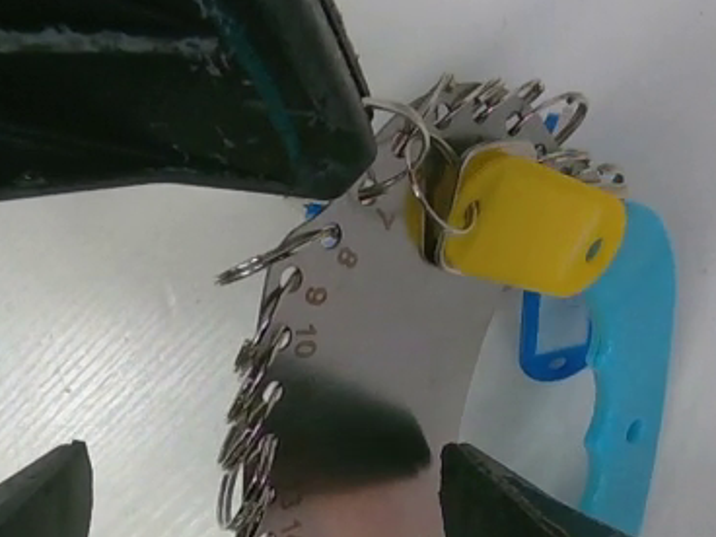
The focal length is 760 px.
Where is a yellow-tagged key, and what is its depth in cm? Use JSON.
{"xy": [543, 234], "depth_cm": 13.7}
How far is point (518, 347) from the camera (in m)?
0.215
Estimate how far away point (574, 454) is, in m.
0.213
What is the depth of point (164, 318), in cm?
23.1
